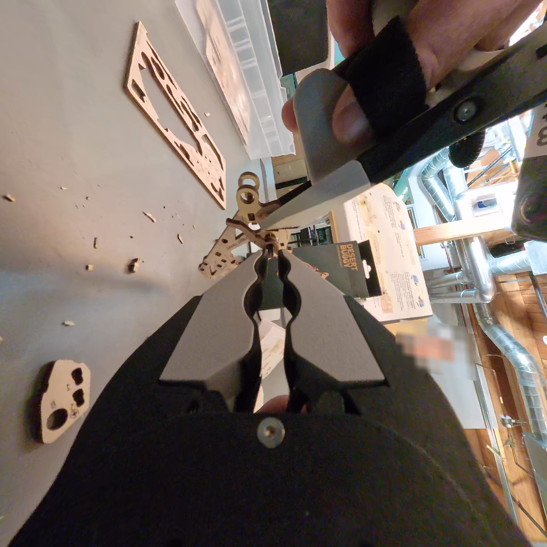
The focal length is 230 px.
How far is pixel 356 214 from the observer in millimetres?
453

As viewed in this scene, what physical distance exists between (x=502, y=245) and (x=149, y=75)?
4324 mm

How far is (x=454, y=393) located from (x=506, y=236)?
2.619 m

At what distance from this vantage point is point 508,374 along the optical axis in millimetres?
3121

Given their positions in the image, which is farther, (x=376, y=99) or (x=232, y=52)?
(x=232, y=52)

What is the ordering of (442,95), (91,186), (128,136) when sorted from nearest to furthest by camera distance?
1. (442,95)
2. (91,186)
3. (128,136)

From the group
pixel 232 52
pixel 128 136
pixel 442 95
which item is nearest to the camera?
pixel 442 95

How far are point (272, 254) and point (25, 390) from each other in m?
0.128

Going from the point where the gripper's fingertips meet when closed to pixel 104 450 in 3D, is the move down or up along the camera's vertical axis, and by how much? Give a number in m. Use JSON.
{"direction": "down", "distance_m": 0.053}

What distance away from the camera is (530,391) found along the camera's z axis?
250.5cm

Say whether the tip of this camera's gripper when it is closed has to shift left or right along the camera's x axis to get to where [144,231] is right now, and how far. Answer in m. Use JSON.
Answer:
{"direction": "left", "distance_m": 0.098}

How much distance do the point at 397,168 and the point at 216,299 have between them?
9.4 cm

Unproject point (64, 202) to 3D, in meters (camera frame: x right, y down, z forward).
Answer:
(-0.110, -0.038, 0.121)

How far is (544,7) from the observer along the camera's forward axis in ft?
6.919

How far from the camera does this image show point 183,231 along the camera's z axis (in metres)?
0.223

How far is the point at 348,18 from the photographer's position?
10.6 cm

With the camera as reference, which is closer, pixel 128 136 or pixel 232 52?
pixel 128 136

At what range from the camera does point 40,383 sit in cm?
9.9

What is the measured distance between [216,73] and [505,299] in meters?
4.745

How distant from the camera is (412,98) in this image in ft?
0.295

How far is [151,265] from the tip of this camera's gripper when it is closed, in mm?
96

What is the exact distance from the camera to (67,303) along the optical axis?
0.115 metres

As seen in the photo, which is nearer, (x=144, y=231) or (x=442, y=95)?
(x=442, y=95)

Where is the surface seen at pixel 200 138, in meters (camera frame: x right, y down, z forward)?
(-0.090, -0.167, 0.284)

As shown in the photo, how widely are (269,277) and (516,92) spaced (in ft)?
0.990

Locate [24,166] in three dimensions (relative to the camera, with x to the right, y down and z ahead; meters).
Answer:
(-0.116, -0.050, 0.106)

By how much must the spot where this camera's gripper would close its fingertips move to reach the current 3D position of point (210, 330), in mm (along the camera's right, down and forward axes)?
(-22, 34, -74)
